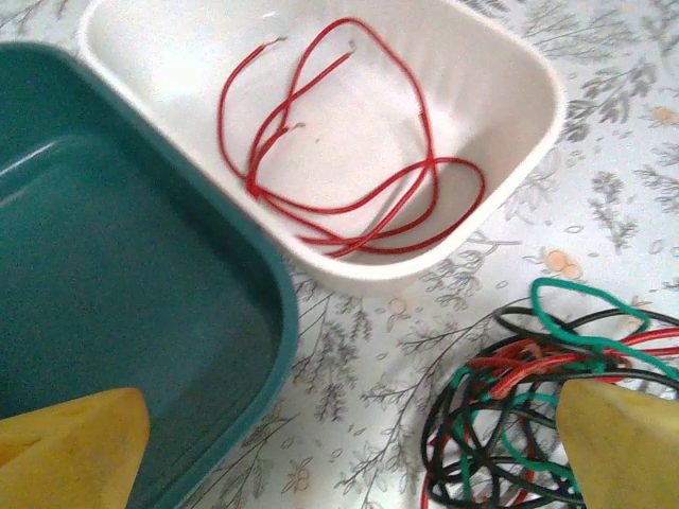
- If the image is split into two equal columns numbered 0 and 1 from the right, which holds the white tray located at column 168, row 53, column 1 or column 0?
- column 1
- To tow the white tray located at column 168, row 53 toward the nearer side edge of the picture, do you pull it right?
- no
